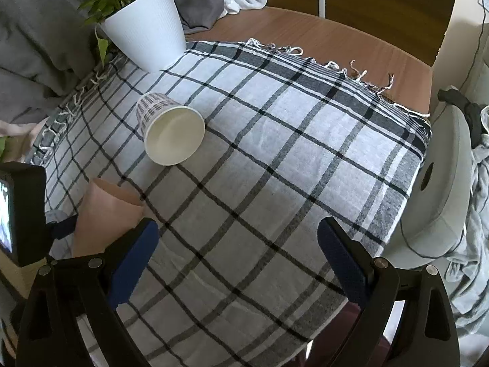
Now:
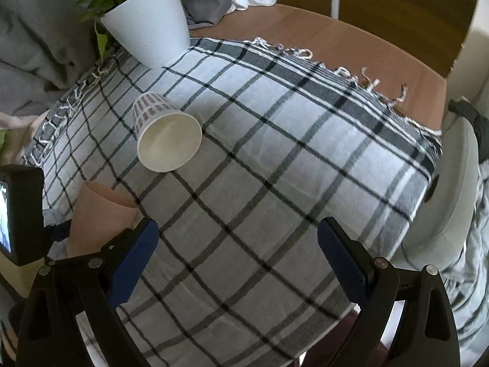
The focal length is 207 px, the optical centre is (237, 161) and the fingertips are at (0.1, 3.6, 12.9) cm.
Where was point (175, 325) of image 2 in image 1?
[187, 315]
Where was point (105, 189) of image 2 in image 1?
[110, 187]
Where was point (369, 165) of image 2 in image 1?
[363, 147]
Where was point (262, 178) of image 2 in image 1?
[264, 164]
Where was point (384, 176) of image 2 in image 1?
[378, 157]
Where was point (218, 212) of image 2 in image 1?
[224, 199]
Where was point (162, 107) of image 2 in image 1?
[167, 103]
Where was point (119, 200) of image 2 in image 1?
[125, 197]
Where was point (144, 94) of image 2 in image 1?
[146, 94]
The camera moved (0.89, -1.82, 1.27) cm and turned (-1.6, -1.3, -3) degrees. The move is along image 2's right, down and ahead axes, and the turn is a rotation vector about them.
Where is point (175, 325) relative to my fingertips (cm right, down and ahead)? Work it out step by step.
In image 1: (187, 315)
Lens distortion: too large to triangulate
Estimated depth ≈ 15.9 cm
Right of the camera ≈ -6.5 cm
Down from the camera ≈ 17.2 cm
From the fingertips = (right, down, depth) − fingertips = (-6.5, 17.2, 15.9) − (0.1, 3.6, 12.9) = (-6.6, 13.6, 3.0) cm
Between the fingers? no
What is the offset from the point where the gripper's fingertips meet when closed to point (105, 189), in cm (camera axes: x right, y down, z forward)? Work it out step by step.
In image 1: (110, 187)
Lens distortion: too large to triangulate
Estimated depth ≈ 19.5 cm
Right of the camera ≈ -14.8 cm
Down from the camera ≈ 3.1 cm
From the fingertips = (right, down, depth) − fingertips = (-14.8, 3.1, 19.5) − (0.1, 3.6, 12.9) = (-14.9, -0.5, 6.6) cm
Between the fingers? no
